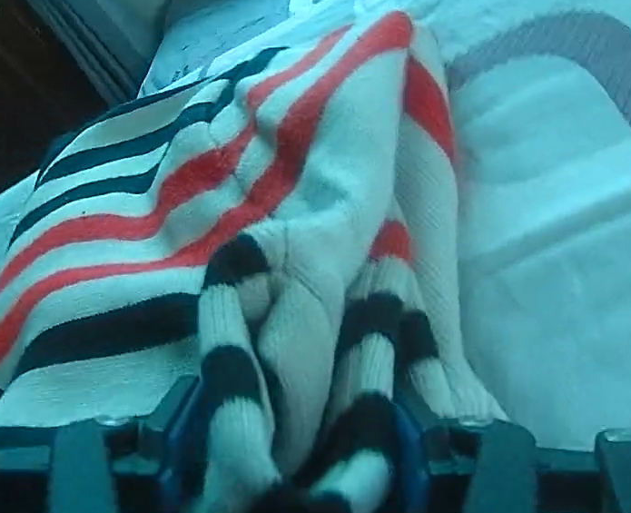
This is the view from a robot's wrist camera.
Input: distance from camera to point (503, 0)? No need to be exact. Answer in a sentence.
Output: The z-distance from the camera to point (503, 0) is 0.31 meters.
Input: distance from camera to point (483, 215)? No need to be exact. Answer in a sentence.
Output: The z-distance from the camera to point (483, 215) is 0.23 meters.
Input: distance from camera to point (15, 161)? No need to be exact. Answer in a sentence.
Output: The z-distance from the camera to point (15, 161) is 2.25 meters.
Input: distance from camera to point (27, 47)? No need to be exact. Answer in a sentence.
Output: The z-distance from the camera to point (27, 47) is 1.96 meters.
Input: distance from camera to point (484, 93)? No need to be exact. Answer in a sentence.
Output: The z-distance from the camera to point (484, 93) is 0.28 meters.
